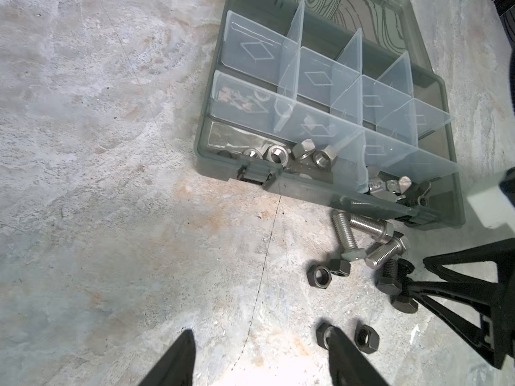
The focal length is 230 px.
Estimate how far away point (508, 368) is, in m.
0.291
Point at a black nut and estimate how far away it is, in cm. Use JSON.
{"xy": [367, 339], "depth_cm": 21.5}
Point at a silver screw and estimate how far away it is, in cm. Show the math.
Pixel: (397, 246)
Endpoints: (368, 266), (407, 238)
Size in pixels = √((407 - 368)² + (266 - 238)²) = 48 px
Physical size ≈ 5.3 cm
Depth = focal length · physical size / size in pixels = 230 · 5.3 / 48 = 25.4 cm
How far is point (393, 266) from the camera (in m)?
0.251
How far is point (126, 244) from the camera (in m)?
0.186
